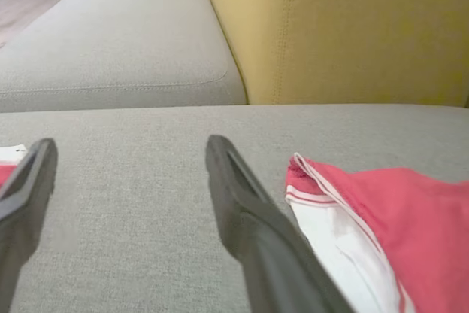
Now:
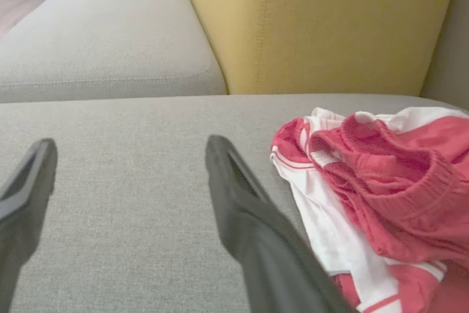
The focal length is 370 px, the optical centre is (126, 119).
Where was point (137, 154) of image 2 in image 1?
[135, 178]
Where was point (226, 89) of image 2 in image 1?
[245, 96]
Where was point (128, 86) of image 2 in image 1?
[137, 92]
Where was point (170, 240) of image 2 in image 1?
[166, 294]
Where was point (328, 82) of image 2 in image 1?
[361, 89]
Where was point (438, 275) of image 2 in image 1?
out of view
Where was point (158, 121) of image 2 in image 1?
[163, 137]
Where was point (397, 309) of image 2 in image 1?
out of view
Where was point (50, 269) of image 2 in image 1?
out of view
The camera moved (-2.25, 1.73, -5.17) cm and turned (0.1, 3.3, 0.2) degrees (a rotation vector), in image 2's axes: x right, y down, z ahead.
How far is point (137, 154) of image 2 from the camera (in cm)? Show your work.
In image 1: (135, 178)
Lens distortion: small
Corrected for the turn = (135, 178) rotated by (-0.1, -3.3, -0.2) degrees = (114, 179)
Shift in y = 179 - 154 = 25 px
Pixels from centre = 179 - 119 = 60 px
Depth = (focal length · move down - pixels from centre · move ahead) / shift = (370 · 1.73 - 60 · (-5.17)) / 25 = (640.1 - (-310.2)) / 25 = 950.3 / 25 = 38.0 cm
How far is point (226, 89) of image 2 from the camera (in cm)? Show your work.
In image 1: (245, 96)
Lens distortion: small
Corrected for the turn = (245, 96) rotated by (-0.1, -3.3, -0.2) degrees = (222, 97)
Shift in y = 97 - 89 = 8 px, too small to triangulate
Depth ≈ 74.2 cm
